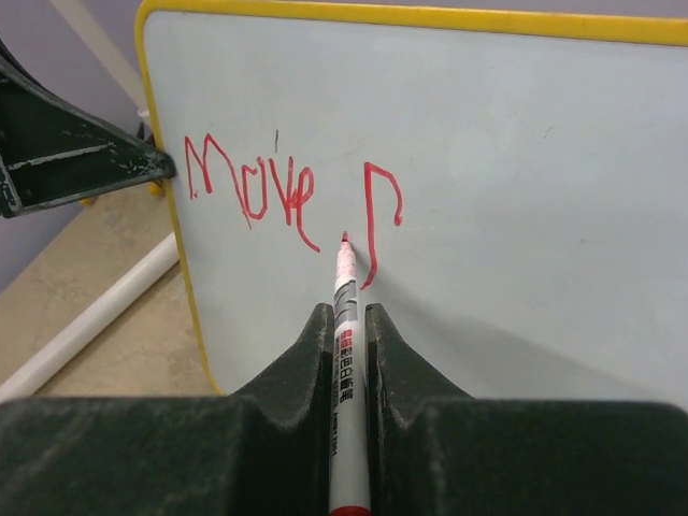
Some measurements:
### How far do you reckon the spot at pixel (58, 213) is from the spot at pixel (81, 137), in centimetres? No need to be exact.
40

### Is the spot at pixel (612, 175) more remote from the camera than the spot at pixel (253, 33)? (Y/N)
N.

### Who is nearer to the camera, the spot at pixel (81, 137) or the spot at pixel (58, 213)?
spot at pixel (81, 137)

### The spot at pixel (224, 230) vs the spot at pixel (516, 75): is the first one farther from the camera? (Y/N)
Y.

